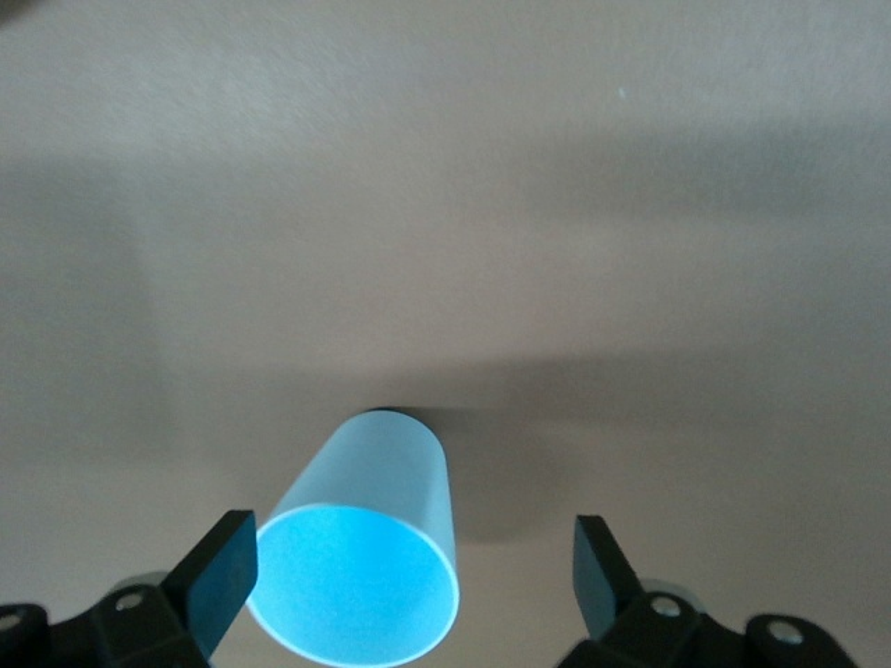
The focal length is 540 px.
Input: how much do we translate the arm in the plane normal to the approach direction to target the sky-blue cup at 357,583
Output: left by 0.029 m, down by 0.046 m
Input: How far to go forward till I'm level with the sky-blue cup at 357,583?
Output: ~0.059 m
